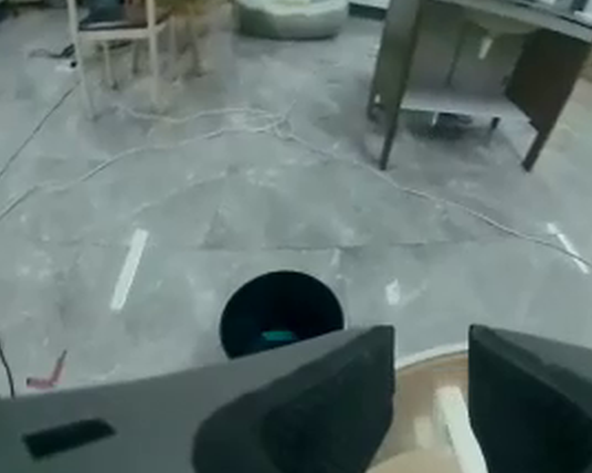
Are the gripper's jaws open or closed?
The gripper's jaws are open.
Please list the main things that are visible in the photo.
Desk, chair, cables, black bin, floor, gripper jaws
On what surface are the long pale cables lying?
On the grey floor
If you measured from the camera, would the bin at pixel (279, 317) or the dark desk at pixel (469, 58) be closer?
The bin
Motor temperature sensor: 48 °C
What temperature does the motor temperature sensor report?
The motor temperature sensor reports 48 °C.
